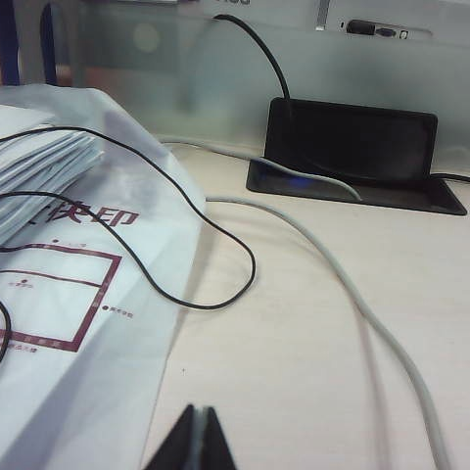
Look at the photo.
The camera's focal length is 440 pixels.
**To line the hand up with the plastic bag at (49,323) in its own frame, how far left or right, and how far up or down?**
Shift 117 millimetres to the left and 109 millimetres down.

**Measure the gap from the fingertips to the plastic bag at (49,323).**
About 225 millimetres from the plastic bag at (49,323).

